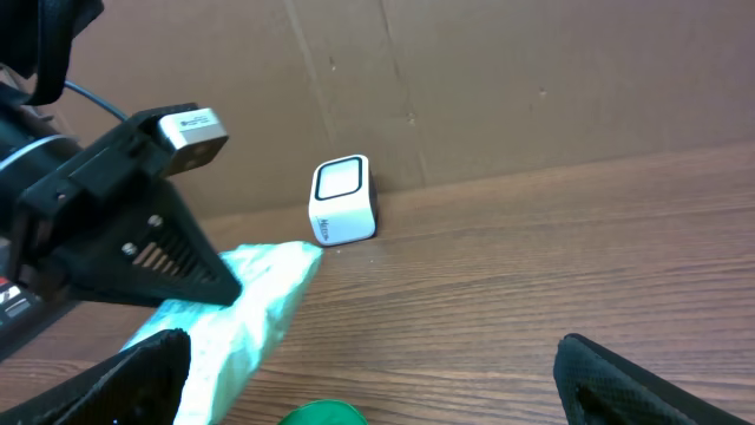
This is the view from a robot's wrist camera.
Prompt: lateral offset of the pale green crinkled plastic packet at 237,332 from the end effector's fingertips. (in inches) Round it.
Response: Probably 3 inches left.

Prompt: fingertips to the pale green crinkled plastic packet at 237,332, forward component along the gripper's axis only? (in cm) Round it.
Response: 8 centimeters more.

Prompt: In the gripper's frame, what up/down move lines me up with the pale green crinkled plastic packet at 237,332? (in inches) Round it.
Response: It's 3 inches down in the gripper's frame.

